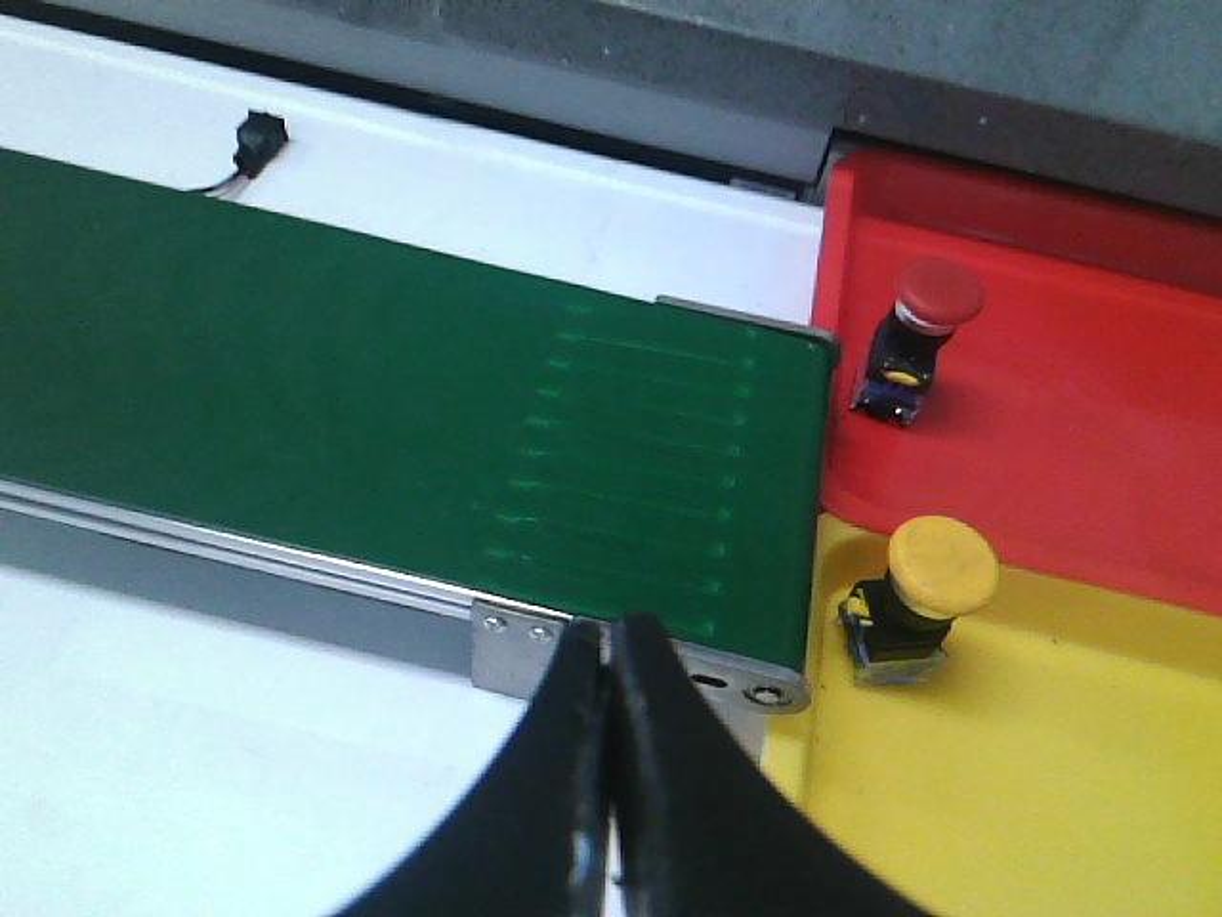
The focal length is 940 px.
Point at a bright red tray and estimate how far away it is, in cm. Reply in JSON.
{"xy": [1066, 430], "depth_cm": 46.0}
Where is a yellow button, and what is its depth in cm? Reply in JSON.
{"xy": [940, 562], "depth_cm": 32.1}
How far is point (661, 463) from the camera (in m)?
0.34
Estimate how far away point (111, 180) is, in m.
0.40
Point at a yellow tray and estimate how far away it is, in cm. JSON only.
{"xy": [1041, 782], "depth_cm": 35.6}
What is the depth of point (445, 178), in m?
0.53
